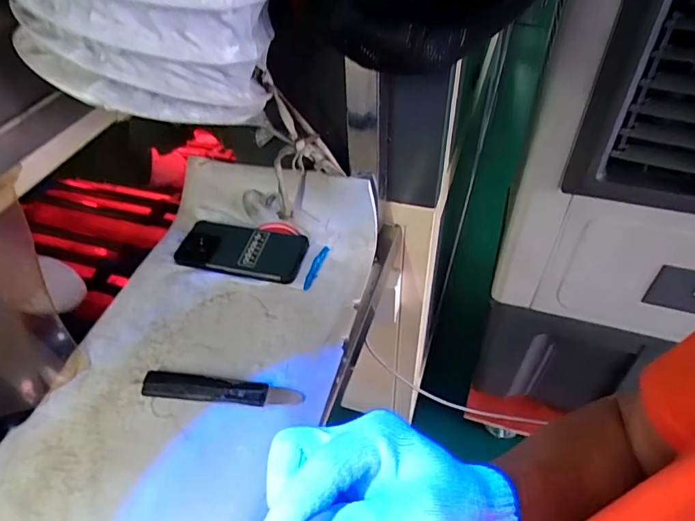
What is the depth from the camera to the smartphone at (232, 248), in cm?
63.2
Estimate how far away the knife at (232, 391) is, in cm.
50.3
